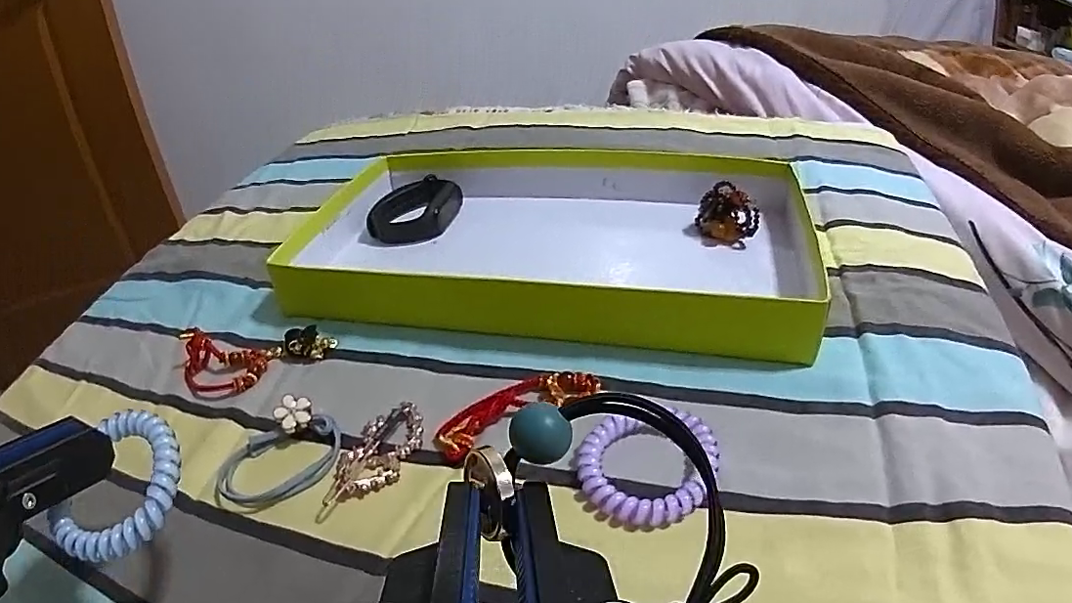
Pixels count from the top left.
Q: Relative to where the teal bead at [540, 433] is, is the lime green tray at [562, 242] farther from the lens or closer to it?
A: farther
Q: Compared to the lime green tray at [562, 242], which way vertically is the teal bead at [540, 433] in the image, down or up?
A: down
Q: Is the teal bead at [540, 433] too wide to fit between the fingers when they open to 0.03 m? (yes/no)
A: no
